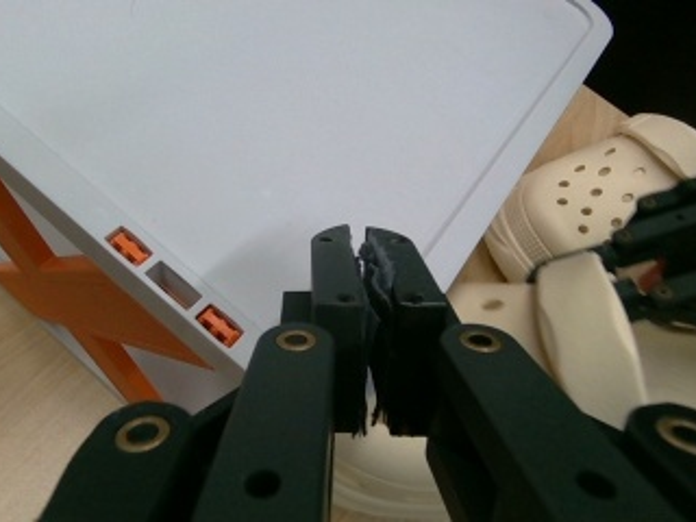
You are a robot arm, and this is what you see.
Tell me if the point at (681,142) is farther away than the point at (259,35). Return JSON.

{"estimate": true}

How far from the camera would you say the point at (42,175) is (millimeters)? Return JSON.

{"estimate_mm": 101}

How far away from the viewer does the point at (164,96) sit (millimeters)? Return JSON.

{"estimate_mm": 126}

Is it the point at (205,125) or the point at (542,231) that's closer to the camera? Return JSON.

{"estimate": "point at (205,125)"}

